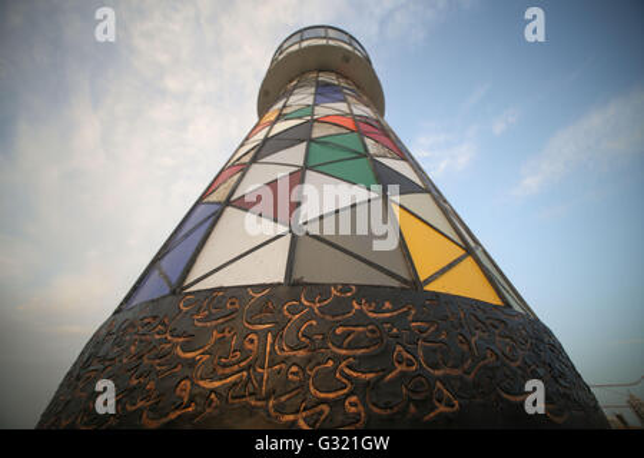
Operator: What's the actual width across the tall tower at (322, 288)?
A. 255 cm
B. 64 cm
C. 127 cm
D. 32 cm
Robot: A
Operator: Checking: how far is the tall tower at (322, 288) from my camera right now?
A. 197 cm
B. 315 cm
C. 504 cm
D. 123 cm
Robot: A
